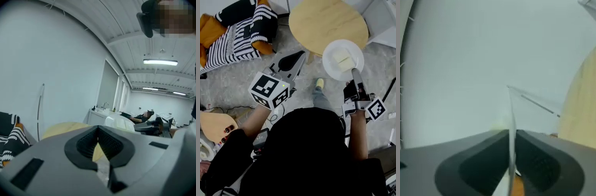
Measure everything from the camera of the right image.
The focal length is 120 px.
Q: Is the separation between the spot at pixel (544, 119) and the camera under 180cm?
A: yes
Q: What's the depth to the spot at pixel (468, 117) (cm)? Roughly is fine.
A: 144
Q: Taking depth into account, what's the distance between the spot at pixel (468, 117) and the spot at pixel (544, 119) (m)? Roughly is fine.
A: 0.85
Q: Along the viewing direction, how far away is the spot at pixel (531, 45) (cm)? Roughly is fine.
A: 97
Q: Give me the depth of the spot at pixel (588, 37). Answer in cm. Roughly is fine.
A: 78
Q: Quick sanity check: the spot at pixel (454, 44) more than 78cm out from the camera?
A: yes
